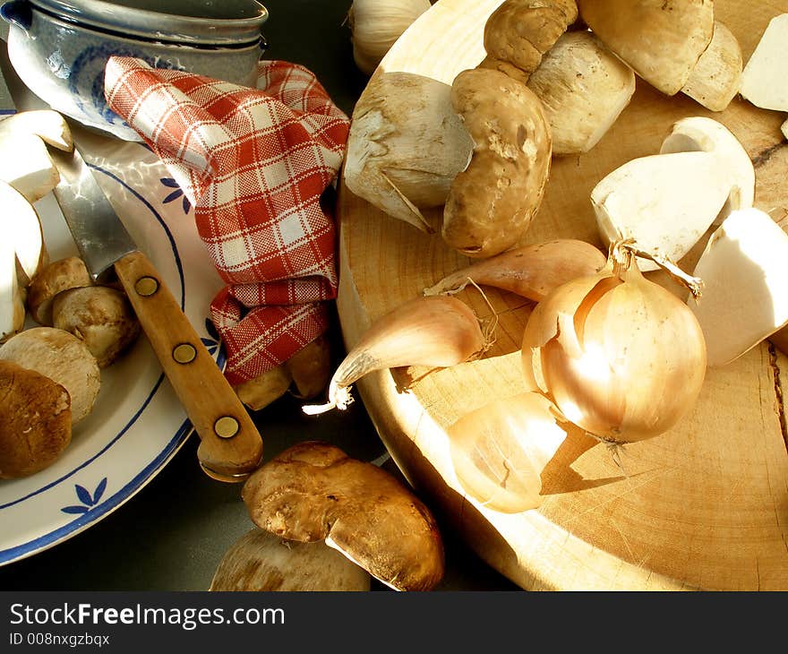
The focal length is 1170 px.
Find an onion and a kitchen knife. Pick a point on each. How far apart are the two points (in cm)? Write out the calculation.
Onion: at (616, 351), depth ≈ 42.6 cm
Kitchen knife: at (159, 324), depth ≈ 51.3 cm
Difference in the image plane ≈ 18.5 cm
Depth difference = 51.3 − 42.6 = 8.7 cm
Distance = √(difference in the image plane² + depth difference²) = √(18.5² + 8.7²) = 20.4 cm
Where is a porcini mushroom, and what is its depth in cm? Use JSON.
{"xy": [347, 512], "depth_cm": 45.4}
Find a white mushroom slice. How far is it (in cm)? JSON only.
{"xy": [661, 202], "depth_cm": 49.6}
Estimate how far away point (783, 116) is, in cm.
55.6
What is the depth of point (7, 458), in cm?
46.2
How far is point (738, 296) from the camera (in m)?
0.470
